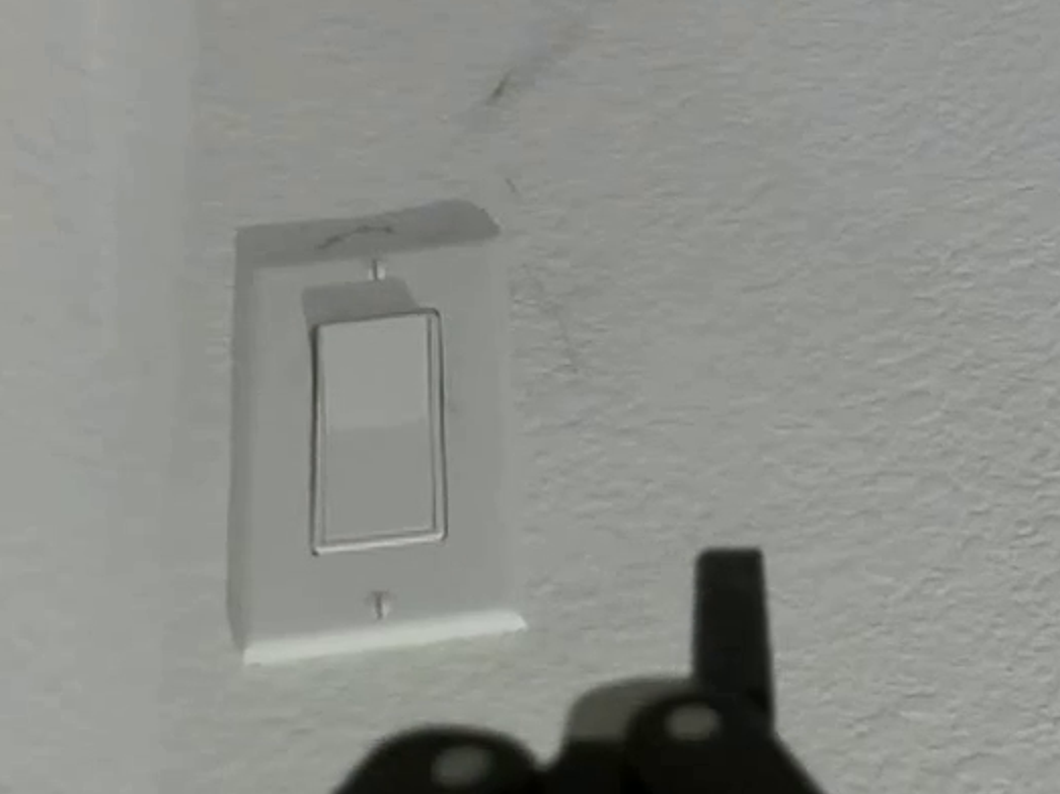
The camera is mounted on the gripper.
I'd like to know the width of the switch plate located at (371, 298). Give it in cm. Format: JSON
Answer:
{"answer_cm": 7.0}
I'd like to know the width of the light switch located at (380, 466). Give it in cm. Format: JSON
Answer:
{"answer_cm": 3.2}
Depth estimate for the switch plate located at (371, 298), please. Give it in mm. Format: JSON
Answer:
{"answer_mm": 394}
